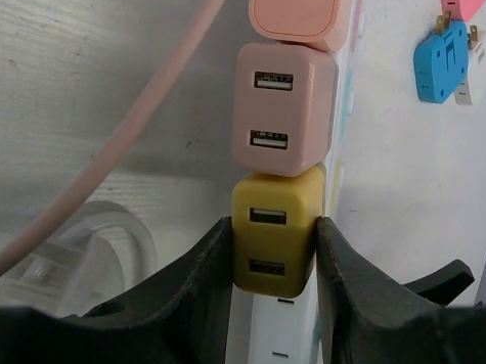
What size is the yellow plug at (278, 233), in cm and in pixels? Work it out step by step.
Actual size ≈ 4.0 cm
Endpoints: (278, 176), (278, 297)
Size in the image = 297 - 176 = 121 px
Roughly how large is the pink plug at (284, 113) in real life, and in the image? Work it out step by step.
Actual size ≈ 4.0 cm
Endpoints: (280, 174), (289, 45)
Size in the image = √((289 - 280)² + (174 - 45)²) = 129 px
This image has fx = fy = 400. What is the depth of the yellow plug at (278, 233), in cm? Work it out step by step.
Depth = focal length · actual size / size in the image = 400 · 4.0 / 121 = 13.2 cm
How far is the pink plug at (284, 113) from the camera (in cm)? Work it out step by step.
Depth = focal length · actual size / size in the image = 400 · 4.0 / 129 = 12.4 cm
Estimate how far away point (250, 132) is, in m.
0.13
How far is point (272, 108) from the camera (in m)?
0.12
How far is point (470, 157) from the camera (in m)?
0.46
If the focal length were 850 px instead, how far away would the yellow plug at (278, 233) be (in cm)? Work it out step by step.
Depth = focal length · actual size / size in the image = 850 · 4.0 / 121 = 28.1 cm
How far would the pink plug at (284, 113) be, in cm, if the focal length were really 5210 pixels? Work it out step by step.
Depth = focal length · actual size / size in the image = 5210 · 4.0 / 129 = 161.6 cm
